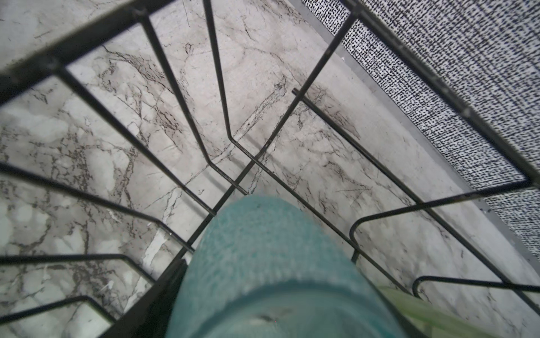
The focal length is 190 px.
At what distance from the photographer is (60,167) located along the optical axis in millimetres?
139

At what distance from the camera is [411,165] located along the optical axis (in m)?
0.224

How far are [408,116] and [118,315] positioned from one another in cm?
37.2

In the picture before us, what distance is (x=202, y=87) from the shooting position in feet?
0.599

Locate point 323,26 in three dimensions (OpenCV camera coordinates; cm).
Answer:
(9.0, -18.4, 27.4)

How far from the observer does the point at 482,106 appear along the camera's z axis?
0.710 feet

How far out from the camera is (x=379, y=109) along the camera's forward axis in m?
0.235

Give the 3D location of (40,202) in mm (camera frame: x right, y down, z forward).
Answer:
(-153, 27, 131)

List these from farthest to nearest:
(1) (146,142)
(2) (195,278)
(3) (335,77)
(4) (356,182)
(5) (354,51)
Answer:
(5) (354,51)
(3) (335,77)
(4) (356,182)
(1) (146,142)
(2) (195,278)

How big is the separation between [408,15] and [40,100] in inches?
14.33

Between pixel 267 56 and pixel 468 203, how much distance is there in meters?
0.294

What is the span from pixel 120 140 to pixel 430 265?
31.3cm

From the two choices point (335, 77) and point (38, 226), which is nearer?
point (38, 226)

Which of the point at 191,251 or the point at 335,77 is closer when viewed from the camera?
the point at 191,251

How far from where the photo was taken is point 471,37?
0.193m

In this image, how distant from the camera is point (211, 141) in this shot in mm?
171

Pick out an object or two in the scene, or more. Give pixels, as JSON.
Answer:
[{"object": "light blue cup", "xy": [263, 263]}]

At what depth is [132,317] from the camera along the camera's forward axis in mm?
61
